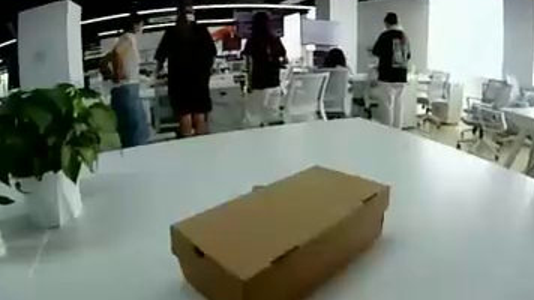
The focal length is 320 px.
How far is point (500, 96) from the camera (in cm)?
371.6
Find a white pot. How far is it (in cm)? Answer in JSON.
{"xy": [54, 203], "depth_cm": 49.7}
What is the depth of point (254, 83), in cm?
297.4
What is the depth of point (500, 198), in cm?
64.8
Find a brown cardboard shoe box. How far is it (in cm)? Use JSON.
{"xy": [264, 248], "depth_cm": 34.4}
